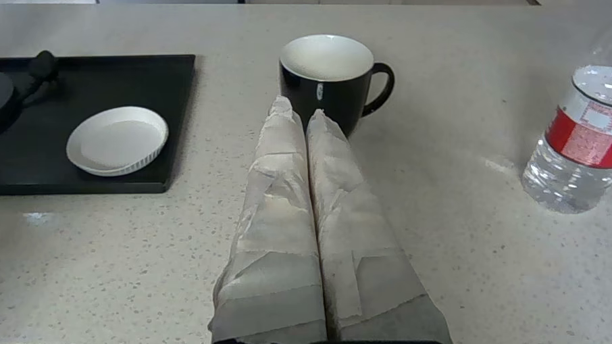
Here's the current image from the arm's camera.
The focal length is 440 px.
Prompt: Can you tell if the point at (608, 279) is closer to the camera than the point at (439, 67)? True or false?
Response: True.

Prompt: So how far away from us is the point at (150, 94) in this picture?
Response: The point at (150, 94) appears at a camera distance of 51.7 cm.

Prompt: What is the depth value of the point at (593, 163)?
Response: The estimated depth of the point at (593, 163) from the camera is 38.3 cm.

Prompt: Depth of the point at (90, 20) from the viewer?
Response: In this image, the depth of the point at (90, 20) is roughly 64.0 cm.

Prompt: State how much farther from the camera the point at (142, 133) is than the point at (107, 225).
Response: The depth of the point at (142, 133) minus the depth of the point at (107, 225) comes out to 7.9 cm.

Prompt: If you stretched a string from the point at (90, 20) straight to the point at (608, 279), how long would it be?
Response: A straight line from the point at (90, 20) to the point at (608, 279) would be 71.6 cm long.

